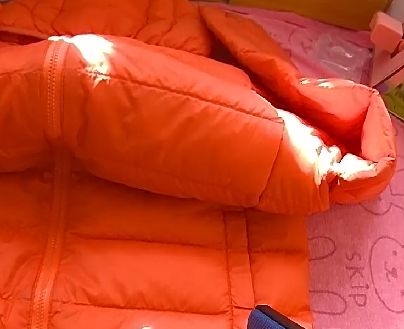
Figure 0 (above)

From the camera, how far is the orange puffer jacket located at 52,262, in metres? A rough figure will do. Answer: about 0.28 metres
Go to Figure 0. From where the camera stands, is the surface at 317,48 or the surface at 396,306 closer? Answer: the surface at 396,306
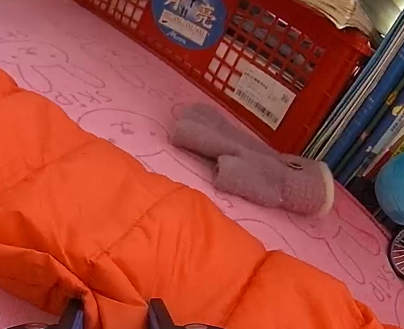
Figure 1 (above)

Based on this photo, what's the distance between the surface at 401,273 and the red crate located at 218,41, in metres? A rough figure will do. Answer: about 0.29 metres
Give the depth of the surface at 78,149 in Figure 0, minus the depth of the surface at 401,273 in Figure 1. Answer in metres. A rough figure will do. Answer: -0.05 metres
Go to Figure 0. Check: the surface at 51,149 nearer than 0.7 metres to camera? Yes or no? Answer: yes
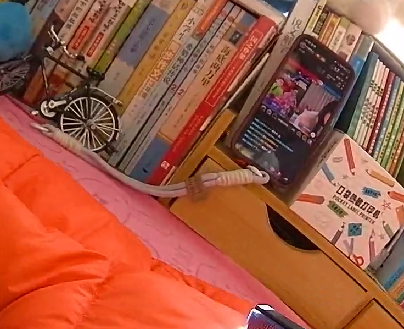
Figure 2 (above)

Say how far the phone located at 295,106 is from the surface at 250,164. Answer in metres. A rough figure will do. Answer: about 0.08 metres
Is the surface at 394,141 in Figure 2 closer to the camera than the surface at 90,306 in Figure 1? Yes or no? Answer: no
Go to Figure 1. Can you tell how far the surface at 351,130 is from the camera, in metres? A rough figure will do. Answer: about 0.38 metres
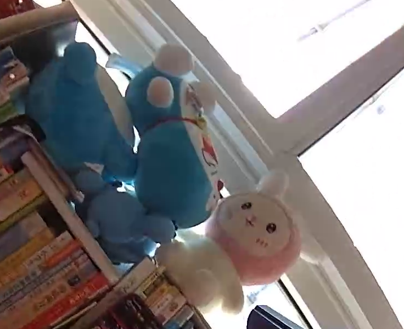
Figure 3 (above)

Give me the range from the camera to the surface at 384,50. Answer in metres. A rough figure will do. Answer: about 0.92 metres
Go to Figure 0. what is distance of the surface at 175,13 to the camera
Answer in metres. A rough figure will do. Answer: about 0.45 metres
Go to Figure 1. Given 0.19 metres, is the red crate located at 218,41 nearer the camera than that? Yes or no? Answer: no
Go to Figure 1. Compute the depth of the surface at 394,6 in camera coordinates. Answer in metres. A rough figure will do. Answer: about 0.37 metres
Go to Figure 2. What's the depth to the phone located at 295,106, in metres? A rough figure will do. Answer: about 0.42 metres
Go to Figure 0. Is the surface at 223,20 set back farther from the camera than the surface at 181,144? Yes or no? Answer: yes
